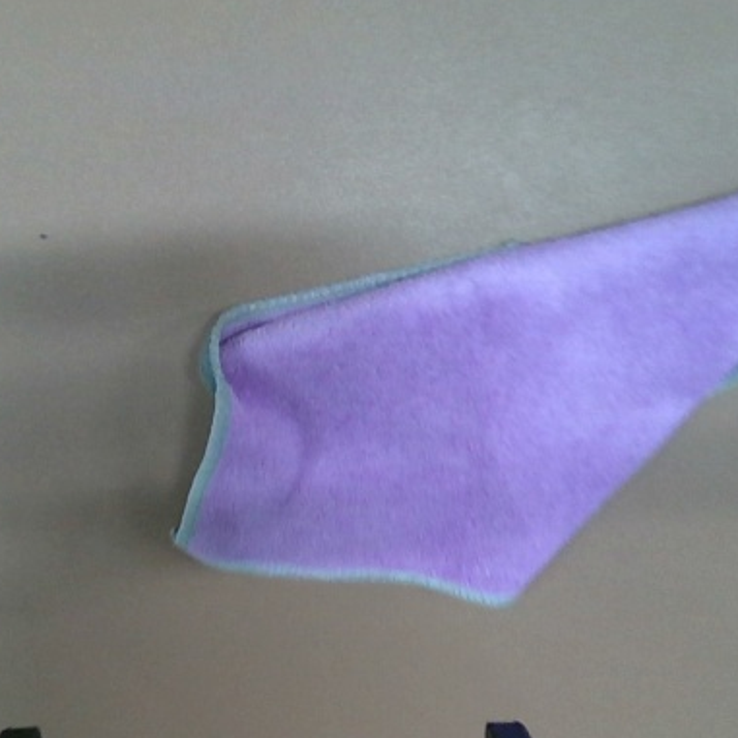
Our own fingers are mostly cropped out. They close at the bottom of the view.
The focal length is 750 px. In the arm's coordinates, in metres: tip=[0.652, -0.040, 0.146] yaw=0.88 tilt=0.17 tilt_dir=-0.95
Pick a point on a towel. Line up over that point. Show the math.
Towel: at (425, 425)
Spot straight below the gripper: (301, 508)
Error right in the image ≈ 0.049 m
Error up in the image ≈ 0.035 m
Image right, in the arm's axes = (cos(yaw), sin(yaw)) = (cos(0.88), sin(0.88)) = (0.637, 0.771)
Image up, in the arm's axes = (-sin(yaw), cos(yaw)) = (-0.771, 0.637)
Move = error right · image right + error up · image up = 0.049 · (0.637, 0.771) + 0.035 · (-0.771, 0.637) = (0.004, 0.060) m
Goal = tip + move = (0.652, -0.040) + (0.004, 0.060) = (0.656, 0.020) m
Length of the move = √(0.004² + 0.060²) = 0.060 m
Already lined up (within 0.02 m)? 0.060 ≥ 0.02, so no
